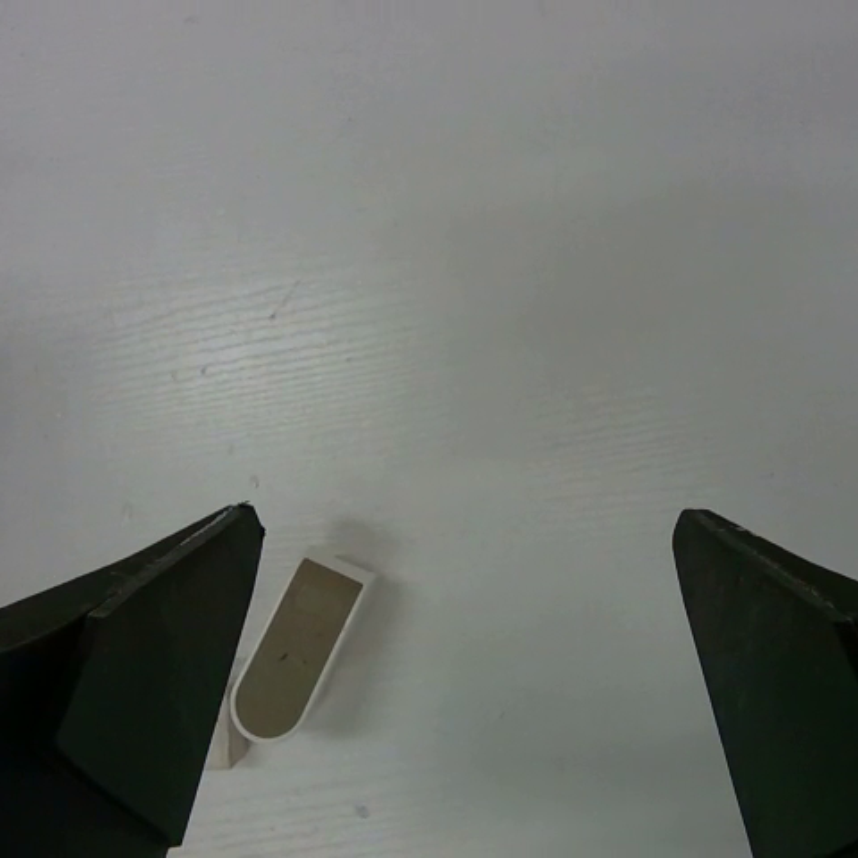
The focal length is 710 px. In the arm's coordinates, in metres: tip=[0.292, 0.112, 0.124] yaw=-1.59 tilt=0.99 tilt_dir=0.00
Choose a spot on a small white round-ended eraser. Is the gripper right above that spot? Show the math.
Small white round-ended eraser: pixel (299, 656)
Spot straight below the gripper: (479, 521)
Gap right in the picture ≈ -0.060 m
Gap up in the picture ≈ -0.044 m
Picture right, in the arm's axes = (cos(yaw), sin(yaw)) = (cos(-1.59), sin(-1.59)) = (-0.019, -1.000)
Picture up, in the arm's axes = (-sin(yaw), cos(yaw)) = (1.000, -0.019)
Move = gap right * picture right + gap up * picture up = -0.060 * (-0.019, -1.000) + (-0.044) * (1.000, -0.019) = (-0.043, 0.061) m
Target = tip + move = (0.292, 0.112) + (-0.043, 0.061) = (0.249, 0.173) m
Length of the move = sqrt((-0.043)^2 + 0.061^2) = 0.075 m
Lined up (within 0.02 m)? 0.075 >= 0.02, so no
